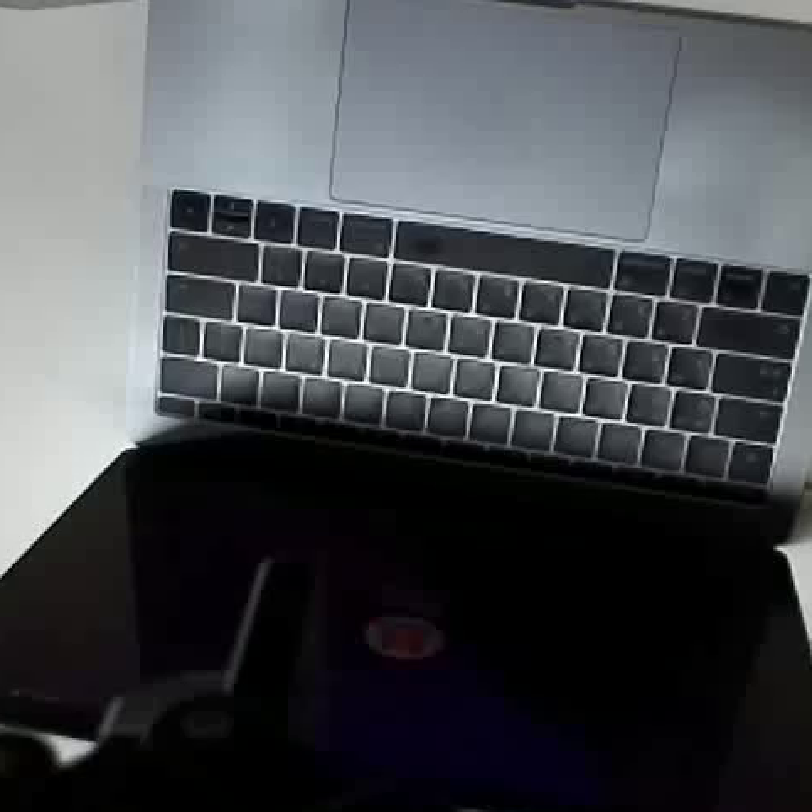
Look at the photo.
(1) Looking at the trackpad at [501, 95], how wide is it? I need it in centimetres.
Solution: approximately 8.5 cm
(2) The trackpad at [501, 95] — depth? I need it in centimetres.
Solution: approximately 50.7 cm
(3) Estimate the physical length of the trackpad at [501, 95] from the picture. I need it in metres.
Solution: approximately 0.133 m
